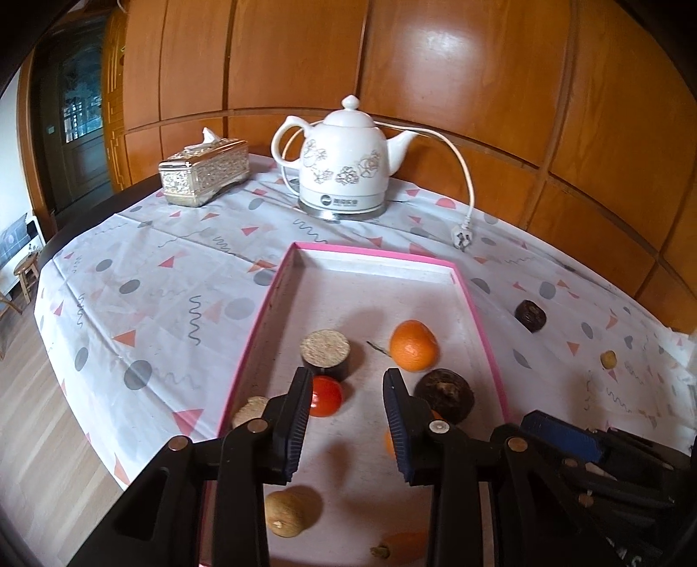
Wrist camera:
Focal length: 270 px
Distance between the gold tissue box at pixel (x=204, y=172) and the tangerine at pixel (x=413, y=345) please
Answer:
About 46.0 cm.
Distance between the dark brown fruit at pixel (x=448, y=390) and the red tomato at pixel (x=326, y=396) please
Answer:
About 8.4 cm.
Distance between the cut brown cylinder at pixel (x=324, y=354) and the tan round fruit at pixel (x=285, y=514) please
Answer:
About 10.9 cm.
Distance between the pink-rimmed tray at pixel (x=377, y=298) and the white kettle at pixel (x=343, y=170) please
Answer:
About 20.4 cm.
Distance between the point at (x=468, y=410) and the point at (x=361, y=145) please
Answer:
About 35.3 cm.
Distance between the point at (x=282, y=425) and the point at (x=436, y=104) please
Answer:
About 53.5 cm.
